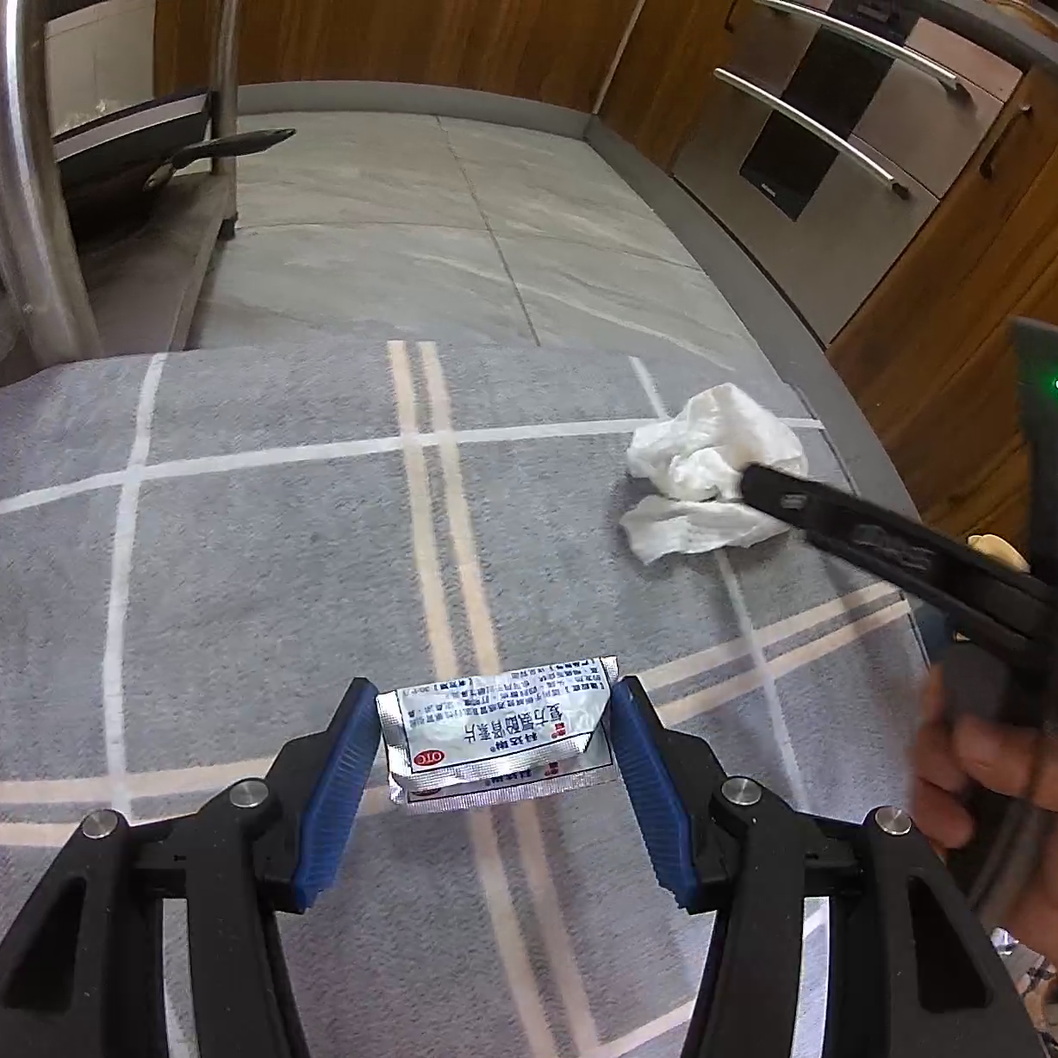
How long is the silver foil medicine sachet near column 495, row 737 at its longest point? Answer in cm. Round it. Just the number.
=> 5
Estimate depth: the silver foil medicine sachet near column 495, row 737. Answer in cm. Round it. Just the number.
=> 11
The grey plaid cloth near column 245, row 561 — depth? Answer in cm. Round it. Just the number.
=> 17
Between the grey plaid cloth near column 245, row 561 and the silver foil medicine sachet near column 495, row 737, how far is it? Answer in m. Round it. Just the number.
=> 0.11
